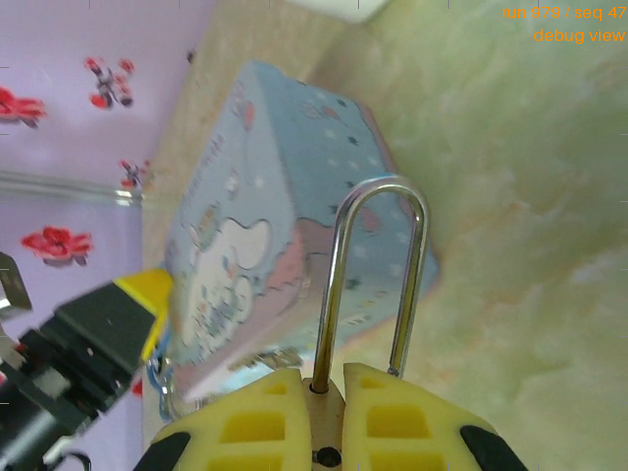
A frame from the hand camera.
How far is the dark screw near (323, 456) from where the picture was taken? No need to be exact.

7 centimetres

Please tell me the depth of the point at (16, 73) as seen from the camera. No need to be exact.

55 centimetres

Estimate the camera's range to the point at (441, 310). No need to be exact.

17 centimetres

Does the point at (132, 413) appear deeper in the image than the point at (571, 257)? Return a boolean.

true

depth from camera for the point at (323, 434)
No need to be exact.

7 centimetres

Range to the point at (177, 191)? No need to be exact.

57 centimetres

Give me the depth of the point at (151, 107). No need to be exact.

65 centimetres

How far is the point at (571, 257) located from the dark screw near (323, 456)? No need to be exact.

11 centimetres

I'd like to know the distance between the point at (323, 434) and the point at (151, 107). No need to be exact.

69 centimetres

